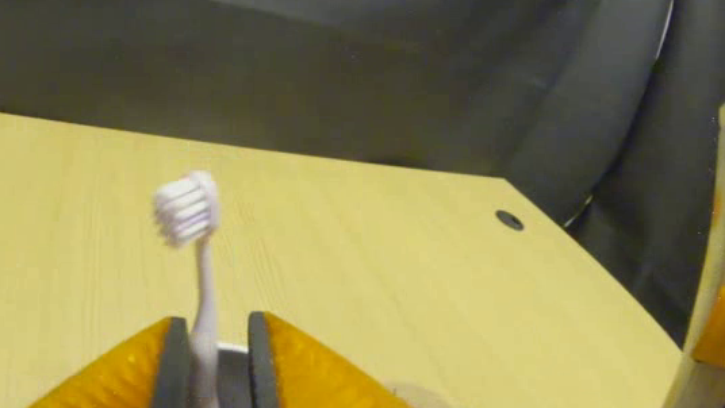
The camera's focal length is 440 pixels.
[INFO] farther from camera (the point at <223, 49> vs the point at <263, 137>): The point at <263, 137>.
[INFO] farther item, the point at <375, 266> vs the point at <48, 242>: The point at <375, 266>.
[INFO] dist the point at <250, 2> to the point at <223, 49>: 7 centimetres.
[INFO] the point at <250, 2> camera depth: 45 centimetres.
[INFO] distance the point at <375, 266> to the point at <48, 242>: 30 centimetres.
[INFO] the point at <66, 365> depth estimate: 19 centimetres.
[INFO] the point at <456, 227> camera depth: 58 centimetres.
